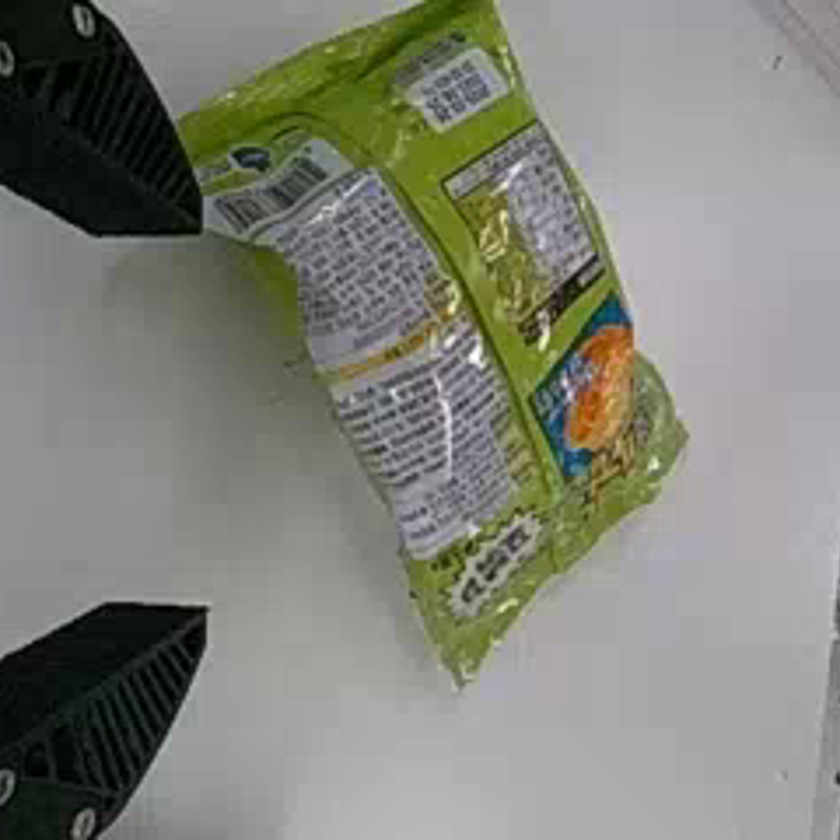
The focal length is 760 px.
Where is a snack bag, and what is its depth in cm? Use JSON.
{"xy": [390, 183], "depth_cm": 25.0}
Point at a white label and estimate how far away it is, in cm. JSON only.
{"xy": [463, 89], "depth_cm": 26.6}
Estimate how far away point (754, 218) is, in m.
0.478
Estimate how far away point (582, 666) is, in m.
0.359
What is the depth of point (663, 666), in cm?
38.9
